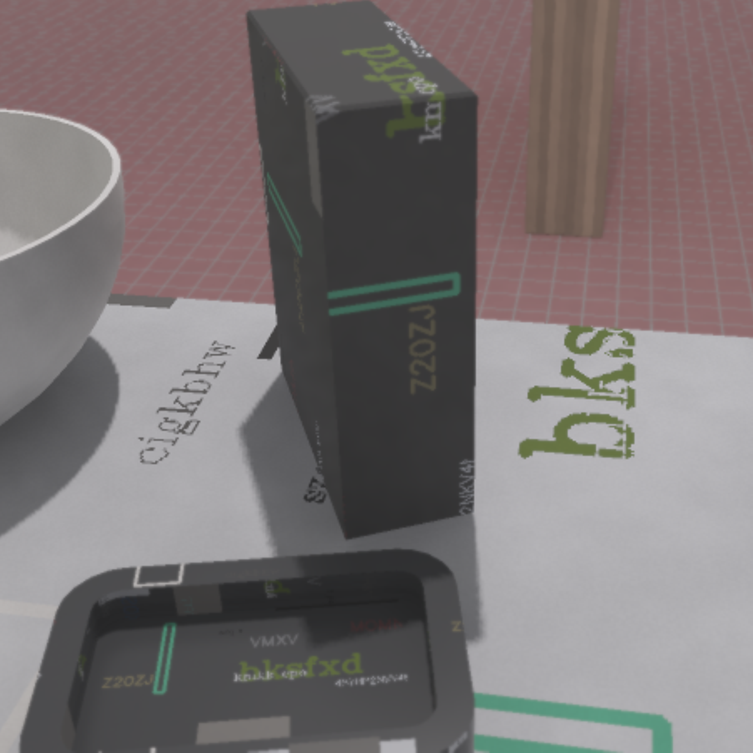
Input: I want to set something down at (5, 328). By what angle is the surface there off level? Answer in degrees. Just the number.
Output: 79
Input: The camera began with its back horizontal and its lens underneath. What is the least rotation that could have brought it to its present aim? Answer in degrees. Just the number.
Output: 58
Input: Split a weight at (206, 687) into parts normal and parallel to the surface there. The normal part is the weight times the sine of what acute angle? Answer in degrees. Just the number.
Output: 90
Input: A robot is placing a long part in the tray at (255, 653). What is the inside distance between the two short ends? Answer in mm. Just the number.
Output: 66
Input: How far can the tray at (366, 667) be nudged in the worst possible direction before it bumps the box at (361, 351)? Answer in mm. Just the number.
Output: 20
